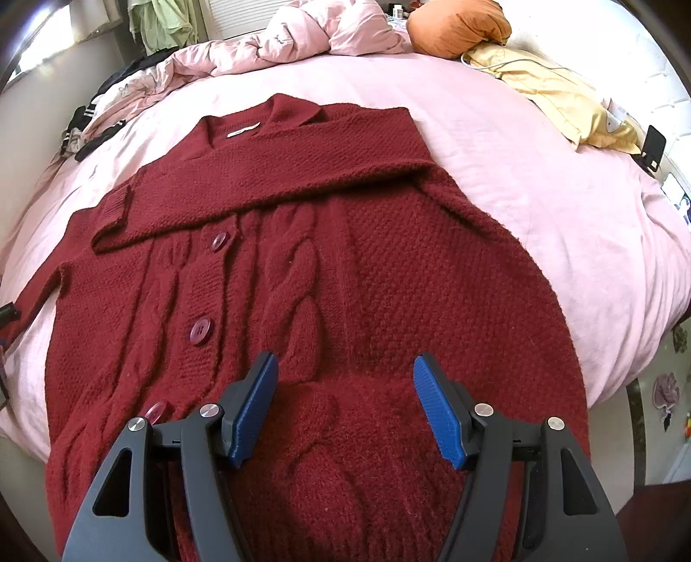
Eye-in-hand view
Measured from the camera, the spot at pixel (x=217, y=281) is one hundred seventy-eight millimetres away.
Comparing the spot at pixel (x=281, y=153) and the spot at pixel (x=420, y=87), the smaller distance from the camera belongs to the spot at pixel (x=281, y=153).
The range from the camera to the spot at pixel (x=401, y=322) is one hundred fifty-seven millimetres.
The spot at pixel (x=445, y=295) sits one hundred sixty-six millimetres from the camera.
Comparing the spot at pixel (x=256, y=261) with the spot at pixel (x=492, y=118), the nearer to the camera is the spot at pixel (x=256, y=261).
